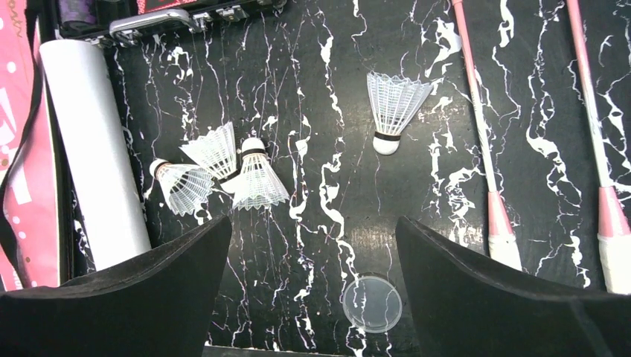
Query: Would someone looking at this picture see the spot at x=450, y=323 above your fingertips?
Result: no
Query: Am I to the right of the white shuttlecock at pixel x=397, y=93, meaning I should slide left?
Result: no
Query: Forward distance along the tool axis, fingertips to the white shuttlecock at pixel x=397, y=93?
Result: 0.166 m
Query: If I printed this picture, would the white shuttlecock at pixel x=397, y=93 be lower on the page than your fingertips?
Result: no
